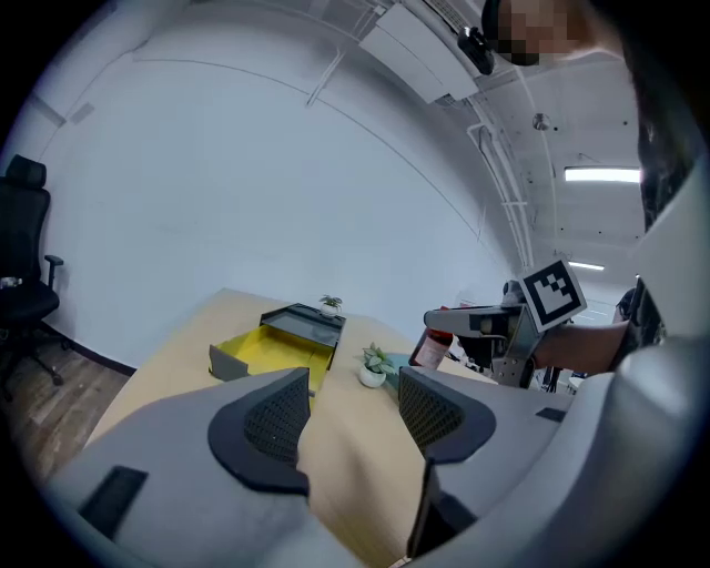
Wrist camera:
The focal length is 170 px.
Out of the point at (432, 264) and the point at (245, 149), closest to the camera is the point at (245, 149).
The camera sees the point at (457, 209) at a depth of 1.73 meters.
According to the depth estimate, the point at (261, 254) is 0.86 meters from the camera.
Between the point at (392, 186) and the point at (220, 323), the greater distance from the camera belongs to the point at (392, 186).
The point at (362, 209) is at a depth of 1.13 meters.
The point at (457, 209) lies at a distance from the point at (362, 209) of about 1.37 meters.
